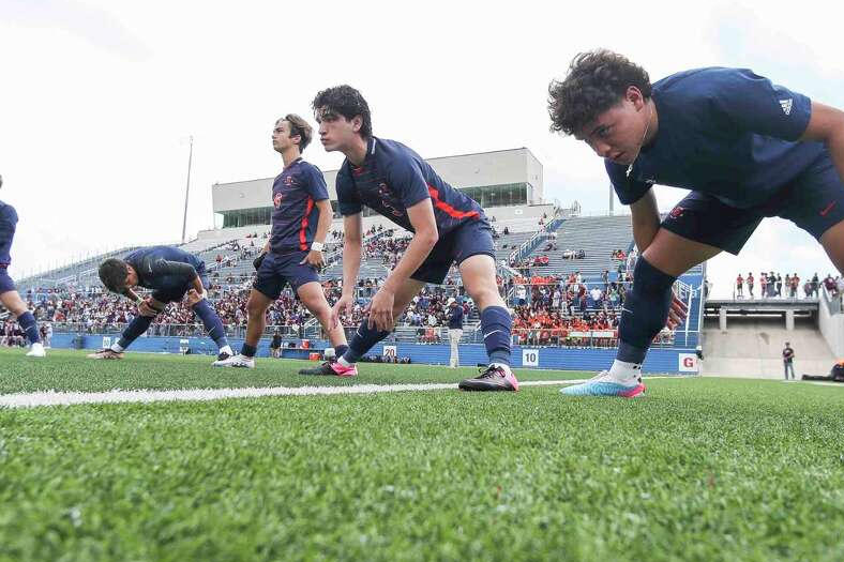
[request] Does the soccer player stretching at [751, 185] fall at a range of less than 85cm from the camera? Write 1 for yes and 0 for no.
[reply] 0
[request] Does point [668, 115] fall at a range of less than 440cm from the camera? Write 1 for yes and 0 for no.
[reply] 1
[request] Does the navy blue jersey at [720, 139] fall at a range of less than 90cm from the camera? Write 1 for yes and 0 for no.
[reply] 0
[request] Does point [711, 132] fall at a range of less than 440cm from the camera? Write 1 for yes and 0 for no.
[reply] 1
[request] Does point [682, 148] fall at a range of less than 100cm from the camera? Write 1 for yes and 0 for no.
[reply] 0
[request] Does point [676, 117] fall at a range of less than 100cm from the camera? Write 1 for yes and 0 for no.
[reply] 0
